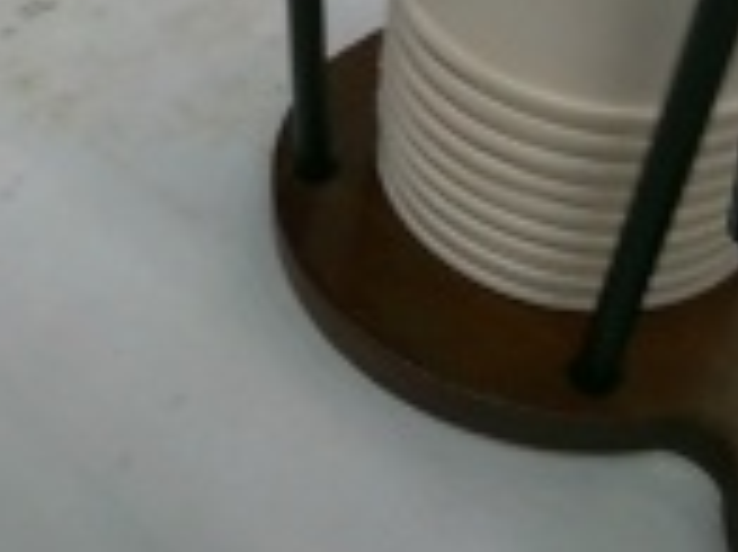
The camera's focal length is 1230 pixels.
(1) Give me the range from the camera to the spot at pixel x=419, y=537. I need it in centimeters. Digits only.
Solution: 19.8
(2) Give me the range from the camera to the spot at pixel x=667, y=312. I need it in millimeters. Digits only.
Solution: 217
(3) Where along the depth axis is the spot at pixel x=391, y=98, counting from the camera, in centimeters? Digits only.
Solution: 21.2
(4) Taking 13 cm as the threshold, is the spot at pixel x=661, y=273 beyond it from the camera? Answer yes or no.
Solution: Yes
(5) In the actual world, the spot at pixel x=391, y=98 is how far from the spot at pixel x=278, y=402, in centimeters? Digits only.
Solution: 5.5
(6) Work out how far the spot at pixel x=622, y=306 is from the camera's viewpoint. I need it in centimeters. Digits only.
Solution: 18.9
